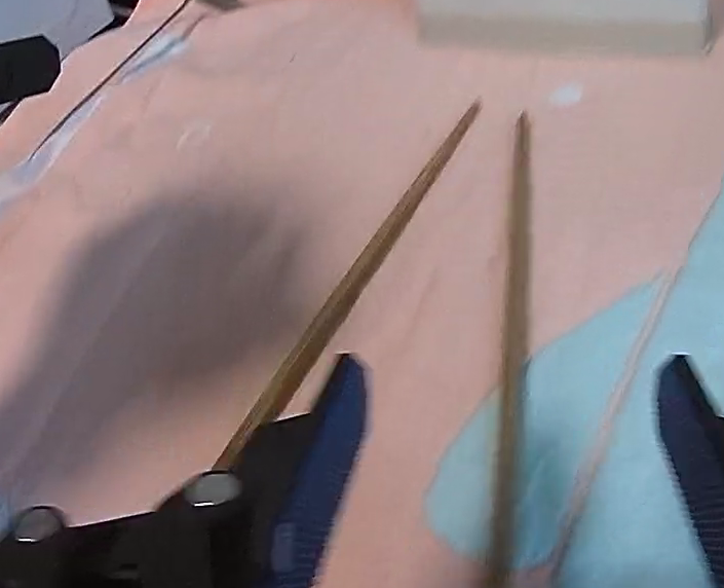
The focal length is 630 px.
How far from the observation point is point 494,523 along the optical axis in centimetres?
17.7

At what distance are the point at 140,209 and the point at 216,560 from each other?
0.311 m

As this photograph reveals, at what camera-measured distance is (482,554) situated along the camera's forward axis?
17.2 centimetres

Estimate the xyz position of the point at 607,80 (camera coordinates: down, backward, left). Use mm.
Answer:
(-116, -313, -132)

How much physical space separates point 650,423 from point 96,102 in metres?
0.457

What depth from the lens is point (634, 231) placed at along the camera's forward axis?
0.772 feet

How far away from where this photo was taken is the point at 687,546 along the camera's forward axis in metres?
0.151

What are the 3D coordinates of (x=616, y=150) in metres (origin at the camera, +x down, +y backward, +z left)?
(-0.066, -0.272, -0.118)

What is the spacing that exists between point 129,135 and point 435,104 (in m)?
0.224

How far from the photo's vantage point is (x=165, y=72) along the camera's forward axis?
18.03 inches

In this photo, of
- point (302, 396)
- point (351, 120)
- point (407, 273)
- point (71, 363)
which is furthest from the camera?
point (351, 120)

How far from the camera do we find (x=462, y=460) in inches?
7.65

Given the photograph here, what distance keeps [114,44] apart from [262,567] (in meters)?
0.562

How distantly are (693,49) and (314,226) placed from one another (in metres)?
0.235

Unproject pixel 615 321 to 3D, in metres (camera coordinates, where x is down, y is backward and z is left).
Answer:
(0.011, -0.211, -0.089)

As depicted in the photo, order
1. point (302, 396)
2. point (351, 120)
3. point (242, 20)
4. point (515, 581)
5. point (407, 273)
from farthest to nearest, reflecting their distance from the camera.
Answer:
point (242, 20) > point (351, 120) > point (407, 273) > point (302, 396) > point (515, 581)

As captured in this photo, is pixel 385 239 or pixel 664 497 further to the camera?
pixel 385 239

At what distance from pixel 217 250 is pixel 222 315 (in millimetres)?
45

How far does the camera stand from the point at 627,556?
0.511 ft

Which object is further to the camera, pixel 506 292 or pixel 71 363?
pixel 71 363

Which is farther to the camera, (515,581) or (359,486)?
(359,486)

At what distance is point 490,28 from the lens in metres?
0.358

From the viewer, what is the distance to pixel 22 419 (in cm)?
26.4
